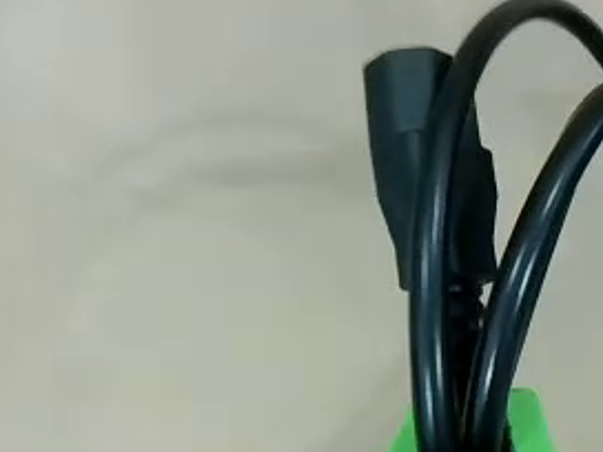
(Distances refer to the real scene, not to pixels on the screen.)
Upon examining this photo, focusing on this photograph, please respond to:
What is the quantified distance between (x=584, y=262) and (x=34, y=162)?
0.232 m

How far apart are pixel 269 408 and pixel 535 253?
22.8 cm

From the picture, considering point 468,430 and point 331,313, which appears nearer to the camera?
point 468,430

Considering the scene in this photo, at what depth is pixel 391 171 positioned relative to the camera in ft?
0.475

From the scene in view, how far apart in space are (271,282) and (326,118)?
0.228 ft

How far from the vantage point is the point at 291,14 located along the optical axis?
303mm

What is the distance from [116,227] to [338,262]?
9.1 centimetres

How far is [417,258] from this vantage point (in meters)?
0.129

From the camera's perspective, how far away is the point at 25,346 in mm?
331

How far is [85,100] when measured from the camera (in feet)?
1.019

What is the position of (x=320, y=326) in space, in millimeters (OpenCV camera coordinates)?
(7, 41, 328)

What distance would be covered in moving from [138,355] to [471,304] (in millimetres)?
223

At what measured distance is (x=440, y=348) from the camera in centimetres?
12.6

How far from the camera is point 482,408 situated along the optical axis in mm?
128

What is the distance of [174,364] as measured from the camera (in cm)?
33.2

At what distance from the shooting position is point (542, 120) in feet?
1.015

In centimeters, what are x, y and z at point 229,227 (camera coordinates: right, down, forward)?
(-2.9, 0.0, 32.0)

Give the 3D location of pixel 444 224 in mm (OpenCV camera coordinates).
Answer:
(23, 0, 129)

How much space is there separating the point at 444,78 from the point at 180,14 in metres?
0.189

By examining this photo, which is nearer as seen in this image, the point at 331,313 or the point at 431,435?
the point at 431,435
